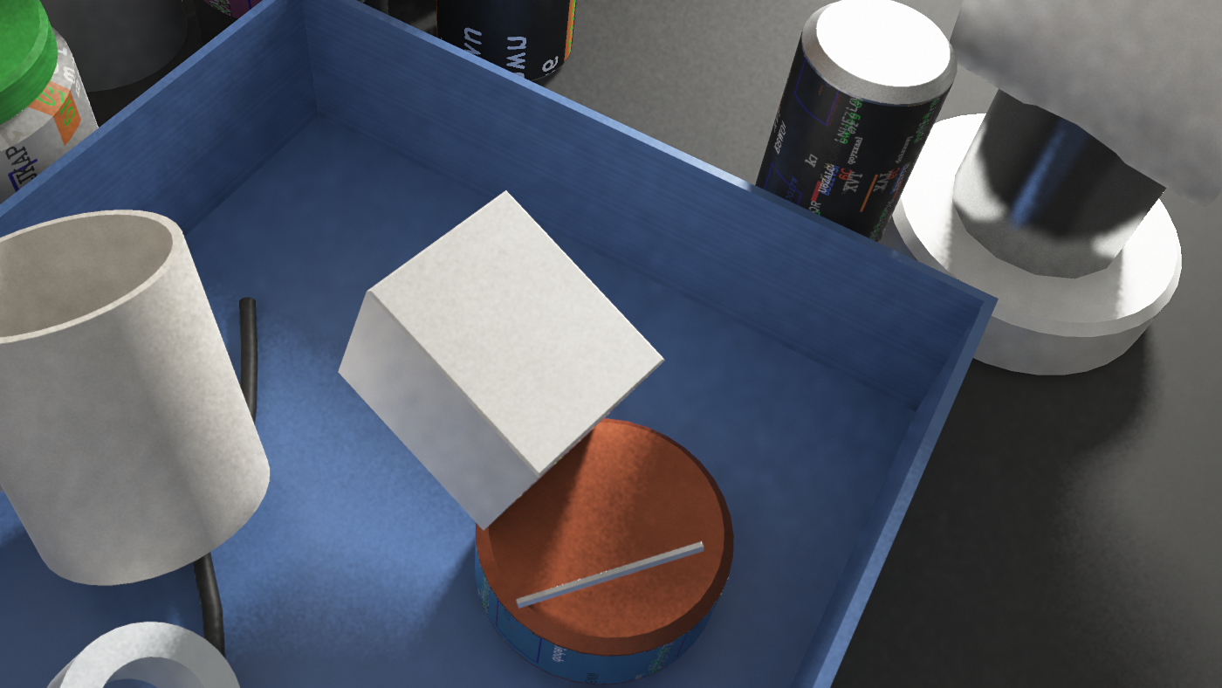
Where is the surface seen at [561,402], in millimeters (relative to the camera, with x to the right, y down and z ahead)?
(-14, 16, 310)

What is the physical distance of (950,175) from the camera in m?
0.479

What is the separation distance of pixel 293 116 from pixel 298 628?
230 millimetres

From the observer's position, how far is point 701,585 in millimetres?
352

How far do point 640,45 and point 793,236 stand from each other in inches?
7.69

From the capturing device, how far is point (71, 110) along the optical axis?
14.97 inches

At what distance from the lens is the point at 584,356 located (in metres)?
0.318

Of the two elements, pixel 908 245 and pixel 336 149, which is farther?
pixel 336 149

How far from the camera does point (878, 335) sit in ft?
1.389

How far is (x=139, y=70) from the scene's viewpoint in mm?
504

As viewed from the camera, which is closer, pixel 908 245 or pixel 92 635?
pixel 92 635

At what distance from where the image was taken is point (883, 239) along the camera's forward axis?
0.476 meters

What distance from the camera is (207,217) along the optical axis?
46.2 centimetres

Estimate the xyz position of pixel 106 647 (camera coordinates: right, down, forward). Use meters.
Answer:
(-0.141, 0.085, 0.310)

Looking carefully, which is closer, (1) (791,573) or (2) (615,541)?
(2) (615,541)

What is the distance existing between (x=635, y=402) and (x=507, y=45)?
0.610 feet

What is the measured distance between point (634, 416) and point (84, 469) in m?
0.196
